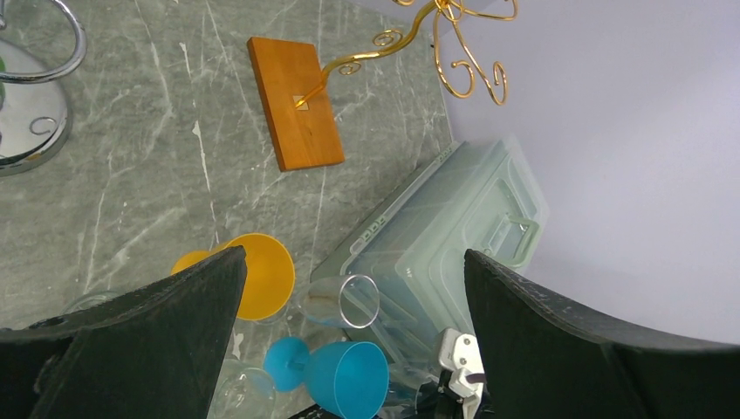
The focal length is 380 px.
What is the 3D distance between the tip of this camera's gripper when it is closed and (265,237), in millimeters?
249

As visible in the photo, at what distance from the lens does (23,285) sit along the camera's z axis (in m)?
0.372

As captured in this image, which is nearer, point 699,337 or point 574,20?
point 699,337

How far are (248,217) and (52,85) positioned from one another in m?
0.262

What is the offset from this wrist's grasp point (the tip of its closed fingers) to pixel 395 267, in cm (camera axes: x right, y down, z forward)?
(3.8, 4.9, 30.3)

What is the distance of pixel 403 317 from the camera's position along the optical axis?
0.490 metres

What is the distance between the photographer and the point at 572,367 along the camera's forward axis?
0.070 metres

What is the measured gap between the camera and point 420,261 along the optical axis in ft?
1.502

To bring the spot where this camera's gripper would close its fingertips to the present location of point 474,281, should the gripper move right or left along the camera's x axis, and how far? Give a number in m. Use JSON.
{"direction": "right", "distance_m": 0.043}

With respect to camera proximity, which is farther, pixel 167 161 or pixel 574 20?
pixel 574 20

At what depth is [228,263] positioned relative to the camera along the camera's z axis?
131mm

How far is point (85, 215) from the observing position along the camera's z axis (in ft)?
1.366

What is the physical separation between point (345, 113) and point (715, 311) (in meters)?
0.741

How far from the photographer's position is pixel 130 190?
1.474 feet

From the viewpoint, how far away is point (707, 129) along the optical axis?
2.074 feet

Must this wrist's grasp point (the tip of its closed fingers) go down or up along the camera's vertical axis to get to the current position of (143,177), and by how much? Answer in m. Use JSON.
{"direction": "up", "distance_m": 0.060}

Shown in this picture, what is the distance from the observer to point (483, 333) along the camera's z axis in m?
0.122

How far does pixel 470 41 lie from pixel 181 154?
74.0cm

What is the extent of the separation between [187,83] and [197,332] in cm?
50.4

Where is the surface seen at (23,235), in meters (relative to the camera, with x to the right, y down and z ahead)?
(-0.352, 0.024, 0.379)

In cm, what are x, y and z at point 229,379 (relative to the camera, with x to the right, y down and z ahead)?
(-18.0, 21.6, 48.4)

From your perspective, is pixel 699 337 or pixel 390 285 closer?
pixel 390 285

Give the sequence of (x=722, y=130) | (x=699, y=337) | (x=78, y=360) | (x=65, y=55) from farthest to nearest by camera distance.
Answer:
(x=699, y=337)
(x=722, y=130)
(x=65, y=55)
(x=78, y=360)

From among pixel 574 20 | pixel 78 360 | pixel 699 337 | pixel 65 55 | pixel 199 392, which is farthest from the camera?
pixel 574 20

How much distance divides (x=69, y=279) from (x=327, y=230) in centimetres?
34.5

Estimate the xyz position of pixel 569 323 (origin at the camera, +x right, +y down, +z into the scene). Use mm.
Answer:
(42, 23, 78)

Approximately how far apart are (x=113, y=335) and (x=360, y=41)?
2.593 ft
